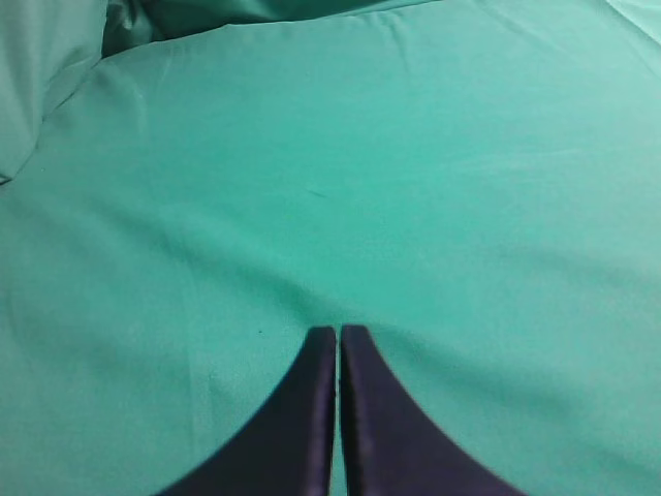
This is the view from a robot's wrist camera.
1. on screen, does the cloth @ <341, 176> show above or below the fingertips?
The cloth @ <341, 176> appears above the fingertips in the image.
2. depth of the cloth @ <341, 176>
The cloth @ <341, 176> sits about 14.4 inches away.
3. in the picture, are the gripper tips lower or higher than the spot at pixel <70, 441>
The gripper tips are higher in the picture.
